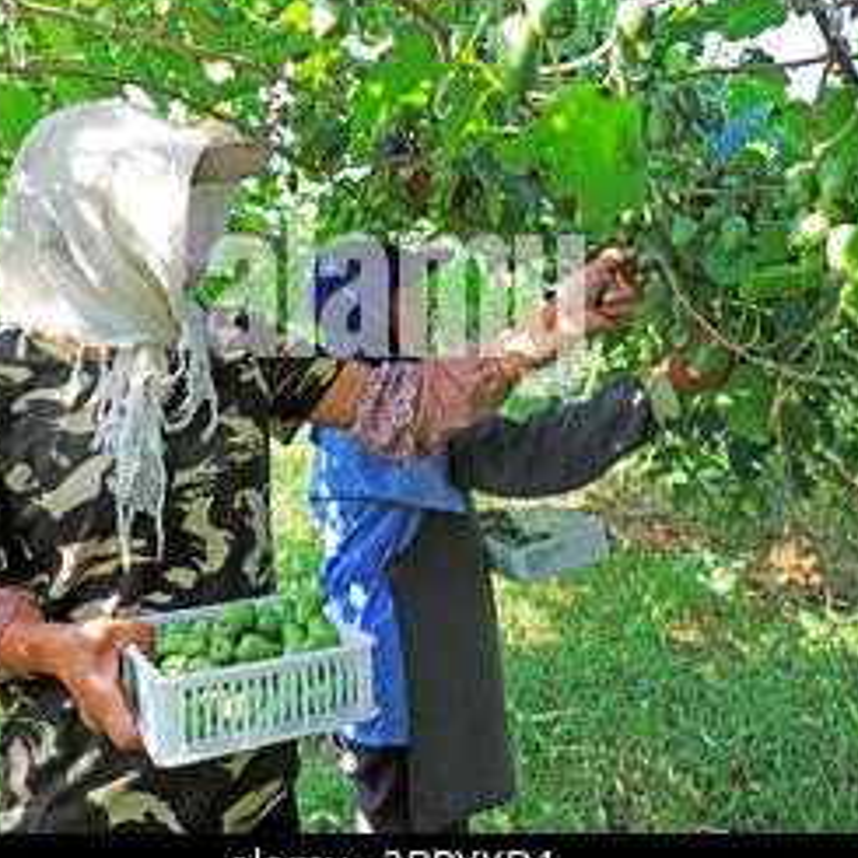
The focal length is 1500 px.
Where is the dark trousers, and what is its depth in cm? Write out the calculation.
Pixel: (383, 789)
Edge pixels: (348, 744), (432, 831)
Apparent size = sqrt((432 - 348)^2 + (831 - 744)^2) = 121 px
Real size ≈ 21.6 cm
Depth = focal length * real size / apparent size = 1500 * 21.6 / 121 = 267.8 cm
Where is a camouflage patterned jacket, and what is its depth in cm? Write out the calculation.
Pixel: (71, 558)
Edge pixels: (36, 341), (155, 828)
Apparent size = sqrt((155 - 36)^2 + (828 - 341)^2) = 501 px
Real size ≈ 63.1 cm
Depth = focal length * real size / apparent size = 1500 * 63.1 / 501 = 188.9 cm
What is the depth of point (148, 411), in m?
1.860
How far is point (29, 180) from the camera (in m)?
1.870
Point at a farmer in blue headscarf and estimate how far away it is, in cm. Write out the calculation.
Pixel: (443, 548)
Edge pixels: (421, 828), (429, 253)
Apparent size = sqrt((429 - 421)^2 + (828 - 253)^2) = 575 px
Real size ≈ 101.7 cm
Depth = focal length * real size / apparent size = 1500 * 101.7 / 575 = 265.3 cm
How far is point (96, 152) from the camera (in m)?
1.846
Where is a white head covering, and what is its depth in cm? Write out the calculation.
Pixel: (120, 271)
Edge pixels: (110, 103), (127, 565)
Apparent size = sqrt((127 - 110)^2 + (565 - 103)^2) = 462 px
Real size ≈ 57.3 cm
Depth = focal length * real size / apparent size = 1500 * 57.3 / 462 = 186.0 cm
